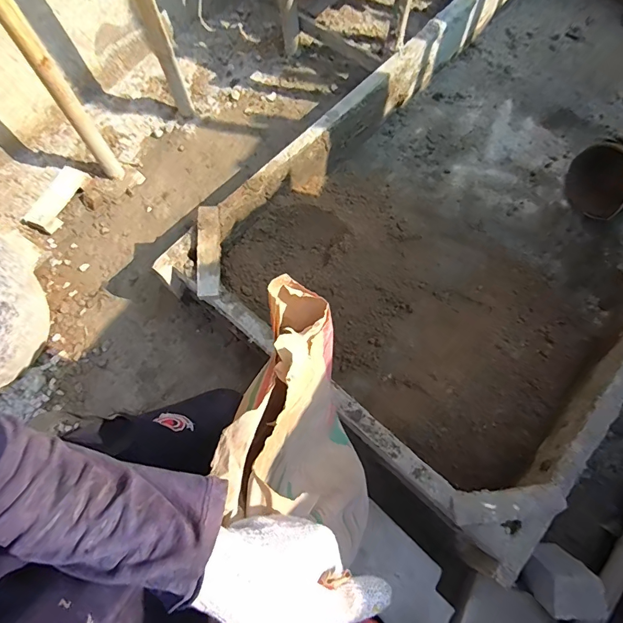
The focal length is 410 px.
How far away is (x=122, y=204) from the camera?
4.974ft

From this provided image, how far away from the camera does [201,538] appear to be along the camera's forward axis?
0.260 metres

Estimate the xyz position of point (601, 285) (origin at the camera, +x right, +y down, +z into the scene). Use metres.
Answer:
(1.055, -0.096, 1.476)

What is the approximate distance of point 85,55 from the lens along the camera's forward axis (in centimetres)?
149.1

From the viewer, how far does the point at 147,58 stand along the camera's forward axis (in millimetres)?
1669

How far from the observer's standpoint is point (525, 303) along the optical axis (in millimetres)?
1359

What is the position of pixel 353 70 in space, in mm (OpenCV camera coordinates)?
(178, -1027, 1734)

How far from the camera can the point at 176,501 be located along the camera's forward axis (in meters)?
0.286

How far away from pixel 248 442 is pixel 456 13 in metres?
1.772

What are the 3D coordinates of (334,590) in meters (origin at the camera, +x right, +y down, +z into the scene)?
(0.016, 0.192, 0.279)

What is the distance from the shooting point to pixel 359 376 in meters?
1.291

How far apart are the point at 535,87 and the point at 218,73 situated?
1349mm

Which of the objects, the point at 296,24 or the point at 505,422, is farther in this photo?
the point at 296,24

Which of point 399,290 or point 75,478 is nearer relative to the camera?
point 75,478

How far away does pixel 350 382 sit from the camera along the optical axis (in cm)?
128.3

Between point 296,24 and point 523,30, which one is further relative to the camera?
point 523,30

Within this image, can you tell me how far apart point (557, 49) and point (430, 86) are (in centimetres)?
63.8

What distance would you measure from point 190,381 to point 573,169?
1.573 meters

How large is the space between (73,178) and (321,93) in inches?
40.45

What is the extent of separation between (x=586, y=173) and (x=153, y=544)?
5.770ft

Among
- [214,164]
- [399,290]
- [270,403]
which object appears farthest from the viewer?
[214,164]

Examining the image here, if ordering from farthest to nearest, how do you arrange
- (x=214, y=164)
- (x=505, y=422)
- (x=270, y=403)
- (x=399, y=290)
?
(x=214, y=164), (x=399, y=290), (x=505, y=422), (x=270, y=403)

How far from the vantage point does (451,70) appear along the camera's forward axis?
5.656 ft
